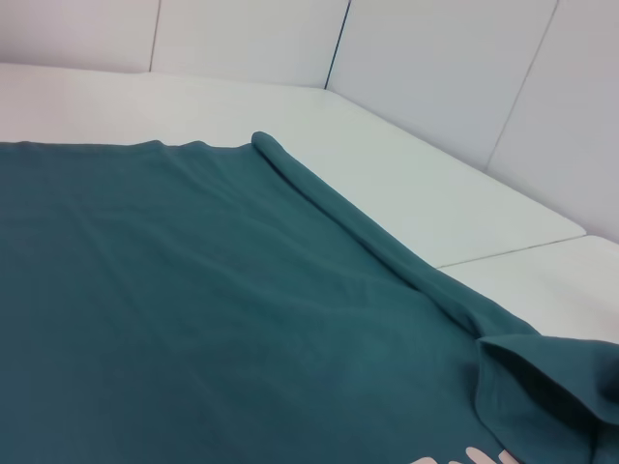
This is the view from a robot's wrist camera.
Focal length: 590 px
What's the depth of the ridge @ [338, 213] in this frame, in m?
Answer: Around 0.62 metres.
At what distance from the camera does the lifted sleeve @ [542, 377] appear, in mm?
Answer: Around 422 millimetres.
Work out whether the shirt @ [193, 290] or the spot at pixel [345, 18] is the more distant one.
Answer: The spot at pixel [345, 18].
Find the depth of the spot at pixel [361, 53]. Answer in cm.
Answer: Around 110 centimetres.
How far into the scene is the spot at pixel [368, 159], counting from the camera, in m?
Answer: Around 0.84 metres.
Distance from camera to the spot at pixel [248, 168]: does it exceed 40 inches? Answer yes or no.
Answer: No.
